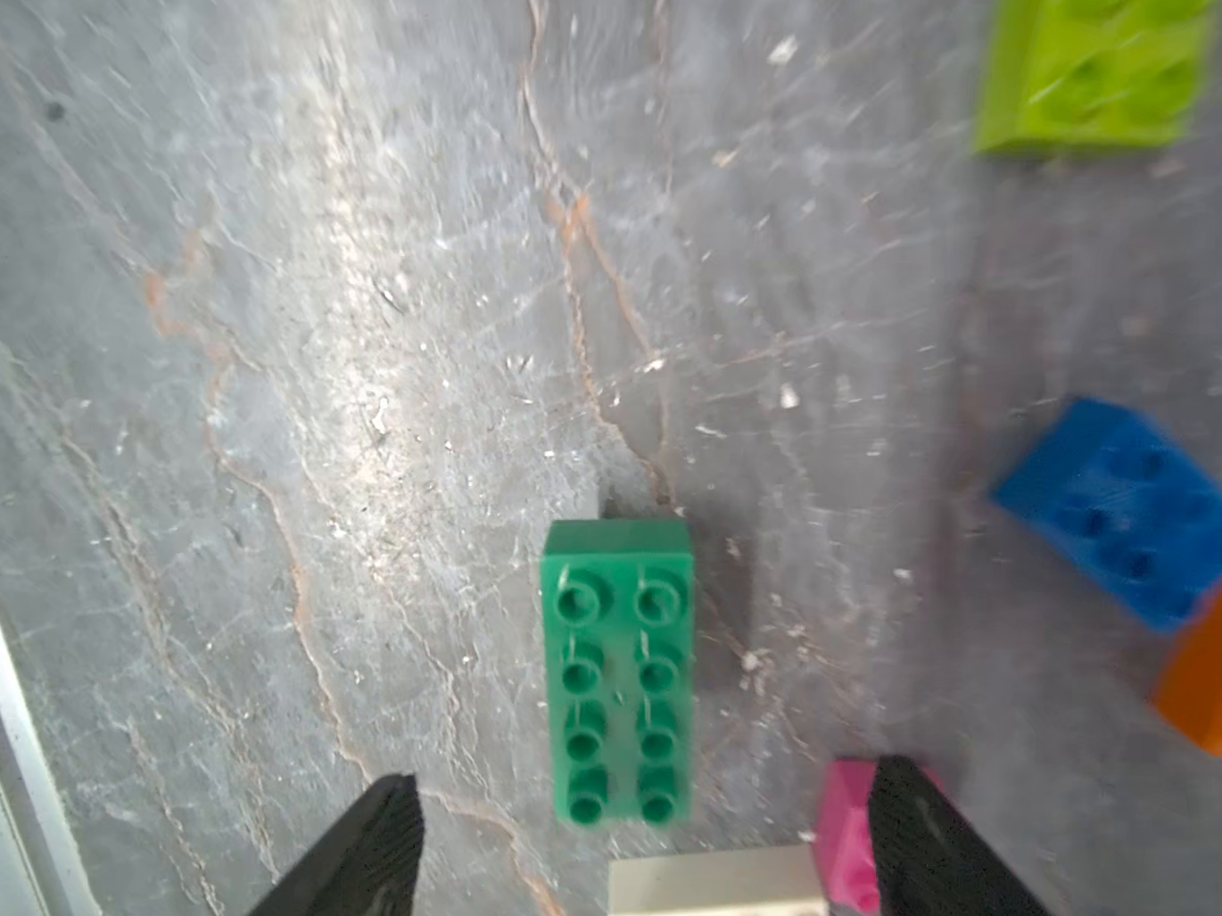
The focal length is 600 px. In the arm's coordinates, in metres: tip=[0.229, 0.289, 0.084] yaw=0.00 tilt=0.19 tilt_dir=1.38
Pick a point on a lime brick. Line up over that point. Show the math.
Lime brick: pixel (617, 567)
Going straight down, the gripper lands at: (628, 685)
Error right in the image ≈ -0.002 m
Error up in the image ≈ 0.025 m
Image right, in the arm's axes = (cos(yaw), sin(yaw)) = (cos(0.00), sin(0.00)) = (1.000, 0.000)
Image up, in the arm's axes = (-sin(yaw), cos(yaw)) = (0.000, 1.000)
Move = error right × image right + error up × image up = -0.002 × (1.000, 0.000) + 0.025 × (0.000, 1.000) = (-0.002, 0.025) m
Goal = tip + move = (0.229, 0.289) + (-0.002, 0.025) = (0.227, 0.314) m
Length of the move = √((-0.002)² + 0.025²) = 0.025 m
Lined up before the move (within 0.02 m)? 0.025 ≥ 0.02, so no
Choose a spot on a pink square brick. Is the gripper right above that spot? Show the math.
Pink square brick: pixel (843, 820)
Going straight down, the gripper lands at: (628, 685)
Error right in the image ≈ 0.062 m
Error up in the image ≈ -0.058 m
Image right, in the arm's axes = (cos(yaw), sin(yaw)) = (cos(0.00), sin(0.00)) = (1.000, 0.000)
Image up, in the arm's axes = (-sin(yaw), cos(yaw)) = (0.000, 1.000)
Move = error right × image right + error up × image up = 0.062 × (1.000, 0.000) + (-0.058) × (0.000, 1.000) = (0.062, -0.058) m
Goal = tip + move = (0.229, 0.289) + (0.062, -0.058) = (0.291, 0.231) m
Length of the move = √(0.062² + (-0.058)²) = 0.085 m
Lined up (within 0.02 m)? 0.085 ≥ 0.02, so no
